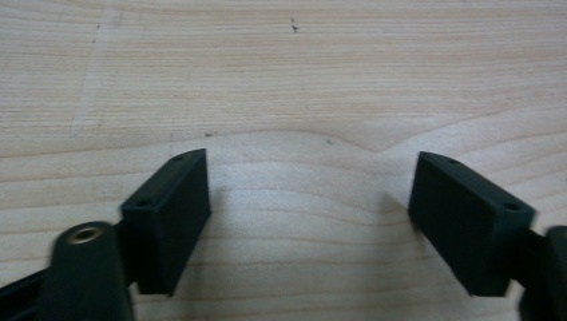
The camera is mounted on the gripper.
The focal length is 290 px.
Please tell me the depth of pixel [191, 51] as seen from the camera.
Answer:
In camera coordinates, pixel [191, 51] has a depth of 138 millimeters.
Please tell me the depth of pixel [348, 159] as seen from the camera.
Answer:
In camera coordinates, pixel [348, 159] has a depth of 114 millimeters.
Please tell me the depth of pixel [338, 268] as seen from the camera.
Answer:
In camera coordinates, pixel [338, 268] has a depth of 96 millimeters.
